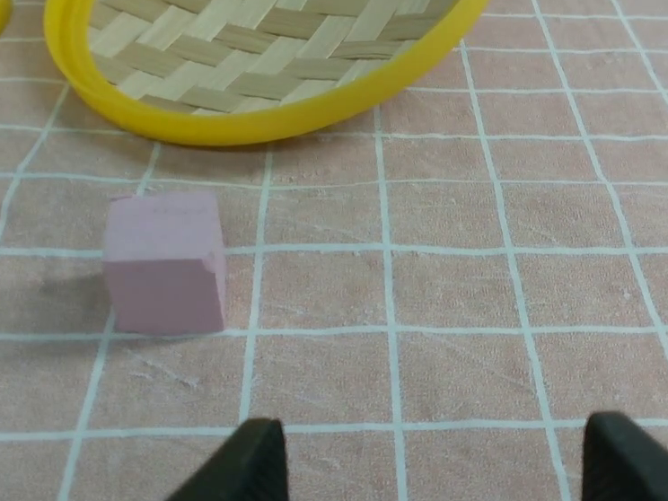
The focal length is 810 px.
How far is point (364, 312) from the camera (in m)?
0.289
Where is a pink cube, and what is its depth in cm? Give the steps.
Pixel: (165, 271)
Opposite edges: (160, 194), (168, 334)
Size in the image = sqrt((168 - 160)^2 + (334 - 194)^2) = 140 px
True size: about 4.7 cm
Distance from the camera = focal length * true size / size in the image = 810 * 4.7 / 140 = 27.2 cm
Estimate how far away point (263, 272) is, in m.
0.301
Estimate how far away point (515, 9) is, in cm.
47.0
